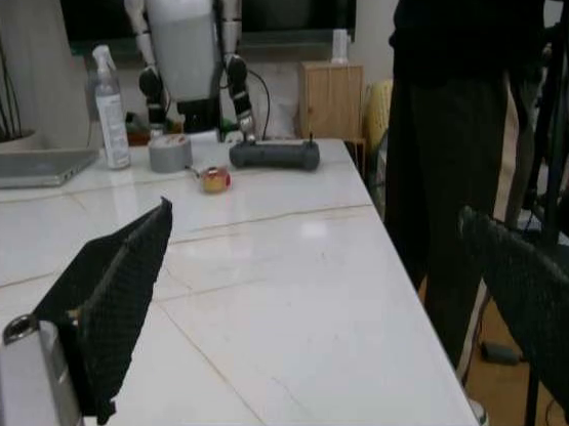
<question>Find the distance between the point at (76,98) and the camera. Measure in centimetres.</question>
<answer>Somewhere near 246.9 cm.</answer>
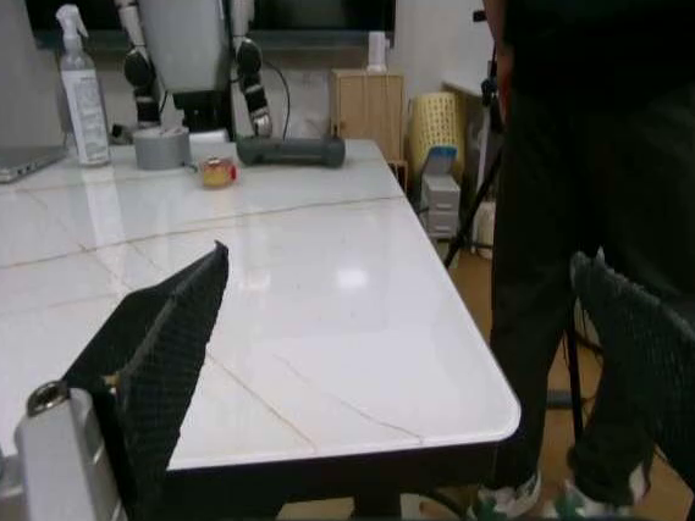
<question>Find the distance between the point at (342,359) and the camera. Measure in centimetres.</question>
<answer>Somewhere near 31.9 cm.</answer>
